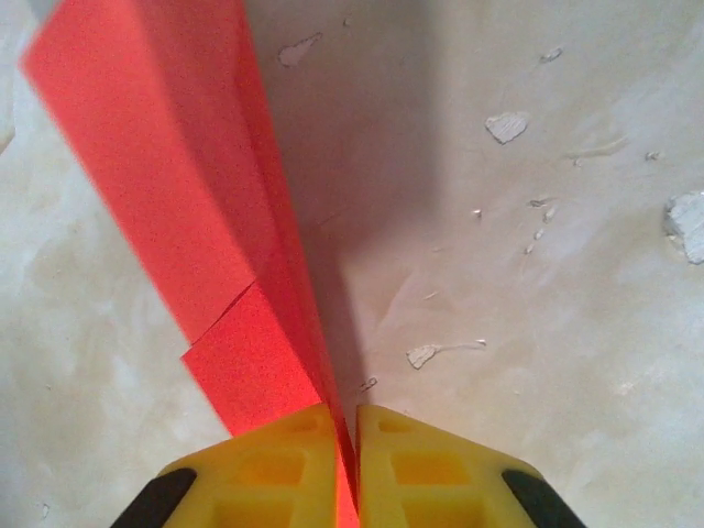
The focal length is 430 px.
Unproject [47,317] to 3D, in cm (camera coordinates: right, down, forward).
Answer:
(-10.2, 1.7, 14.6)

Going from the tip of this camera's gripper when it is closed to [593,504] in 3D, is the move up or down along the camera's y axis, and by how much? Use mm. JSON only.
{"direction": "down", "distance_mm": 18}

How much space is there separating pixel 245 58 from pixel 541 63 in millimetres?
70

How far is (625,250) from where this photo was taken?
88mm

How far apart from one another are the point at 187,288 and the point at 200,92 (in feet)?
0.18

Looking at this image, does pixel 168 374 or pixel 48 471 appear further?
pixel 48 471

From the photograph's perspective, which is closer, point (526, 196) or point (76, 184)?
point (526, 196)

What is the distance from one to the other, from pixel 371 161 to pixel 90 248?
95 mm

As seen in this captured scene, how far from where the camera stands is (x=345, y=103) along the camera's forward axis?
0.343 feet

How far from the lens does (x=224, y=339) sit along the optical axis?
4.77 inches

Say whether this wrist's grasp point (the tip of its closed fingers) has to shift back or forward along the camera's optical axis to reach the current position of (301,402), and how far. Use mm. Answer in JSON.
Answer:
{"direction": "forward", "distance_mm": 20}

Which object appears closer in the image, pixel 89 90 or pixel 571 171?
pixel 571 171

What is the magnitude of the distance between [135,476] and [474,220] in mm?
132

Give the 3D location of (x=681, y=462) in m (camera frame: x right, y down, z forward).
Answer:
(0.069, 0.040, 0.088)

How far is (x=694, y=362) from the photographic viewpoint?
8.5 cm

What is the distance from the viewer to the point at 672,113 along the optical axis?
83 mm

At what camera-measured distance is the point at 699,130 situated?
82mm

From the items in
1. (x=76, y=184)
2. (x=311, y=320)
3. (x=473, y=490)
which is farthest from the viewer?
(x=76, y=184)

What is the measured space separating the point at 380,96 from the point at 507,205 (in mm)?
39

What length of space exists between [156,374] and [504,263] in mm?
106

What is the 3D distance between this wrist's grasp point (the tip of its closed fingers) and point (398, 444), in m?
0.02

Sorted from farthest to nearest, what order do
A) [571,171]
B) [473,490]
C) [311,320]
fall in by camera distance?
[311,320] → [571,171] → [473,490]

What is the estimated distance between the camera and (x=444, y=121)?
0.10 meters

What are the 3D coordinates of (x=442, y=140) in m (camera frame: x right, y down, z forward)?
(0.022, -0.029, 0.098)

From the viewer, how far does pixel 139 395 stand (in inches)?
5.34

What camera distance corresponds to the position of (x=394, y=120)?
0.331 ft

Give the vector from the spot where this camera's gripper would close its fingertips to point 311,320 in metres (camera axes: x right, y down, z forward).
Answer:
(-0.009, -0.021, 0.018)
